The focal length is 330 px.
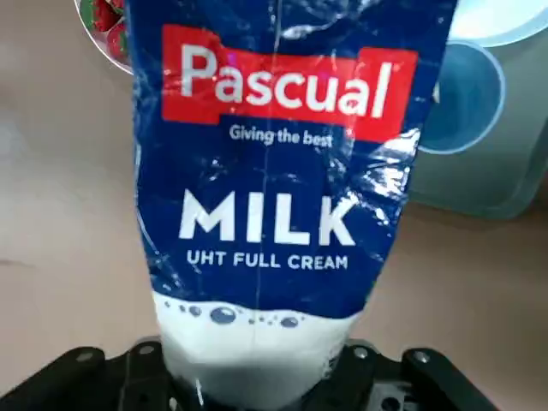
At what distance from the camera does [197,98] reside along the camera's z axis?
70 millimetres

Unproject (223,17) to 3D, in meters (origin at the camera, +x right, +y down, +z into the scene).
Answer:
(-0.011, -0.039, 0.066)

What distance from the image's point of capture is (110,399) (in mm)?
76

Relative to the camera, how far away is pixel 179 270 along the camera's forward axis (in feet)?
0.263

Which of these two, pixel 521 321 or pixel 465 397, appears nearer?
pixel 465 397

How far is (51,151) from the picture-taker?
0.391 m

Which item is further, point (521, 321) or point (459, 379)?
point (521, 321)

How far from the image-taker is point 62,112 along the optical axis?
380 mm

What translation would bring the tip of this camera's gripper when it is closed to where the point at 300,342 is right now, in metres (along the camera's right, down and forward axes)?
(0.015, -0.016, -0.068)

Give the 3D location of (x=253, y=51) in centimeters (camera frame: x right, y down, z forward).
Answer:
(-0.5, -3.3, 6.8)

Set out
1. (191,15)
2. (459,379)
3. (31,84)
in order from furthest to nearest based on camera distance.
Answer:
(31,84) → (459,379) → (191,15)

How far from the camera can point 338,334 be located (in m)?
0.089

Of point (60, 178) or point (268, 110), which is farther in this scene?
point (60, 178)

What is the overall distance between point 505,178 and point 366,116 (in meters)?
0.355

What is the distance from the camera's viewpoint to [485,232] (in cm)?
37.2

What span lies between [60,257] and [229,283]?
43.3cm

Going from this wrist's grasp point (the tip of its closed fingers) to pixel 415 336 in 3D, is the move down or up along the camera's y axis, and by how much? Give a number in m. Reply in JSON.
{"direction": "down", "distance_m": 0.105}

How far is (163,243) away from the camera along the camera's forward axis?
0.256ft

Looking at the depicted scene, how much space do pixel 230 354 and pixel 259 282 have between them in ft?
0.075

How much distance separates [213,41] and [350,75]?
29 millimetres

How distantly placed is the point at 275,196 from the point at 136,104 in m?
0.036

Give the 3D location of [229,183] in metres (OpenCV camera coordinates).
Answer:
(-0.010, -0.006, 0.075)

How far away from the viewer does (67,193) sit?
402 mm

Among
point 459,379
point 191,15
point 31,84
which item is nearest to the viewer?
point 191,15

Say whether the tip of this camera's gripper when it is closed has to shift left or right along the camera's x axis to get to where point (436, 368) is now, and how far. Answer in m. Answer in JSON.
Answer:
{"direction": "right", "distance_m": 0.054}

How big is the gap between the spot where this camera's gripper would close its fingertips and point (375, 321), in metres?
0.297

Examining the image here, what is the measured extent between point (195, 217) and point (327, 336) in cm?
4.7
